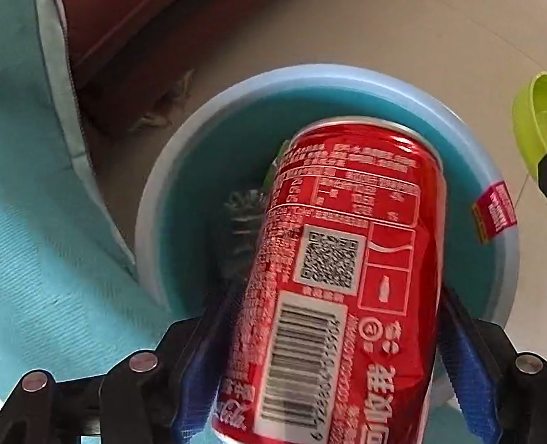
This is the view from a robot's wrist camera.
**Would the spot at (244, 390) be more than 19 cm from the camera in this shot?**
nope

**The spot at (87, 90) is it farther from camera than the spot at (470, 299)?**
yep

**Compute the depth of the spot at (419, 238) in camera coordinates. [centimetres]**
9.5

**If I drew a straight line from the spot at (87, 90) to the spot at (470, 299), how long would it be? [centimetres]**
49.4

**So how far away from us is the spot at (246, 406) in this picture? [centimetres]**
8.0

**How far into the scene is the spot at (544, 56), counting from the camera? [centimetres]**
75.9

